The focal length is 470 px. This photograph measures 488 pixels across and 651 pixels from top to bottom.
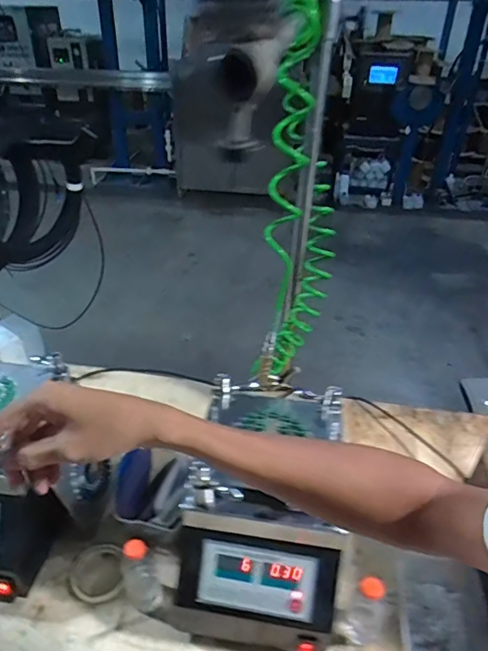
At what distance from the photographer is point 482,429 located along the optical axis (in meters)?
1.05

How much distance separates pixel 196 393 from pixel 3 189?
0.69 metres

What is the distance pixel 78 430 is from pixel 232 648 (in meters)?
0.53

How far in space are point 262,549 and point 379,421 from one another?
1.719 feet

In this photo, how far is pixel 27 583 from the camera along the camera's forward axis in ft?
2.34

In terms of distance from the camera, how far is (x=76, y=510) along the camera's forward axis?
2.579ft

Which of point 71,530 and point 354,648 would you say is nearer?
point 354,648

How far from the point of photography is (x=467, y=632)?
28.01 inches

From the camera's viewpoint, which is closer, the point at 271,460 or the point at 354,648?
the point at 271,460

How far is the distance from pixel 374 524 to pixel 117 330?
2.19 m

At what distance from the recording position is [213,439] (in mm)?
384

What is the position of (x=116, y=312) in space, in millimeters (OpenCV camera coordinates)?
(-675, -70, 2461)

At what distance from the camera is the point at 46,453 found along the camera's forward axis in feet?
1.19

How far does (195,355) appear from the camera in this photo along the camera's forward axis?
245.0 cm

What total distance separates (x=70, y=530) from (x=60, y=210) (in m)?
0.76

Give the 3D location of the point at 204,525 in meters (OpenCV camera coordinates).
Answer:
(-0.054, 0.271, 0.633)

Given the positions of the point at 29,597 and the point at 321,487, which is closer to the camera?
the point at 321,487

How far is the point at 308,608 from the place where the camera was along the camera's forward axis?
24.84 inches

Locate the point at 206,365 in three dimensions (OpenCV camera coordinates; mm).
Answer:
(-191, 202, 2372)

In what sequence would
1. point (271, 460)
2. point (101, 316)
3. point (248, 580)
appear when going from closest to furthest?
point (271, 460) → point (248, 580) → point (101, 316)

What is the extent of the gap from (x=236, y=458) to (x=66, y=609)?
552mm

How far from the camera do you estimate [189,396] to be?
1119 millimetres

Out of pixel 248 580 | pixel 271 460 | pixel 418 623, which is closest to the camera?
pixel 271 460
